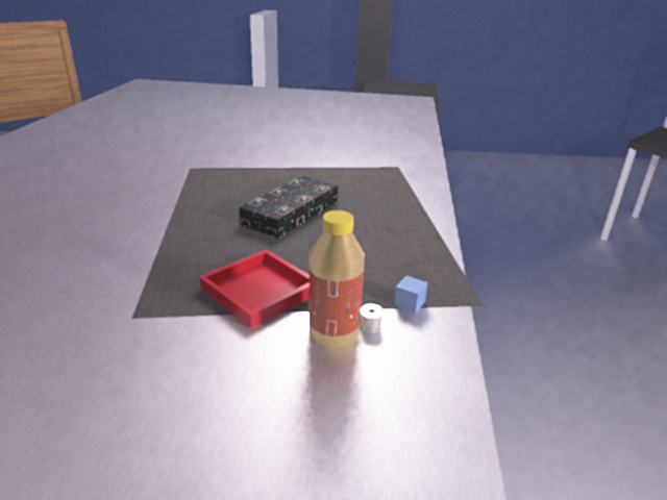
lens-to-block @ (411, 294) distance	60.9 cm.
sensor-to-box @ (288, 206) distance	79.5 cm.
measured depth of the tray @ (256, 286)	65.0 cm.
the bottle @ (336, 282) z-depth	51.8 cm.
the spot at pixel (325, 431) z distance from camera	45.8 cm.
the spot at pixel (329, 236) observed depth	51.2 cm.
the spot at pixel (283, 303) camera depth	60.7 cm.
